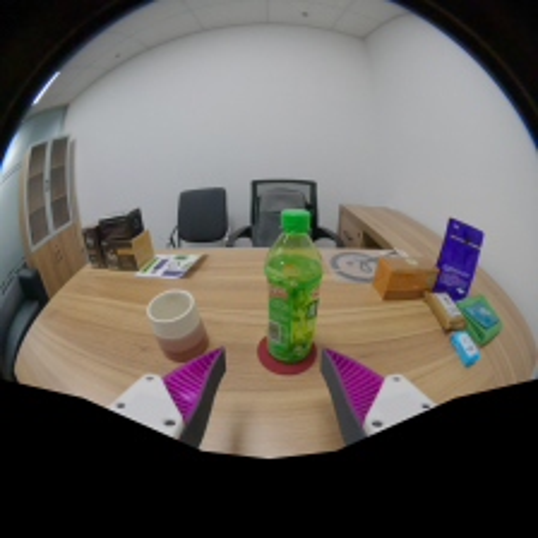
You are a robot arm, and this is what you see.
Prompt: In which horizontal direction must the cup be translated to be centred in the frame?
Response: Right

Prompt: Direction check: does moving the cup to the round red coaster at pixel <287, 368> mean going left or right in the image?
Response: Right

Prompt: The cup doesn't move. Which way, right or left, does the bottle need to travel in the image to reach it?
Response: Left

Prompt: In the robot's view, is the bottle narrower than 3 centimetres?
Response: No

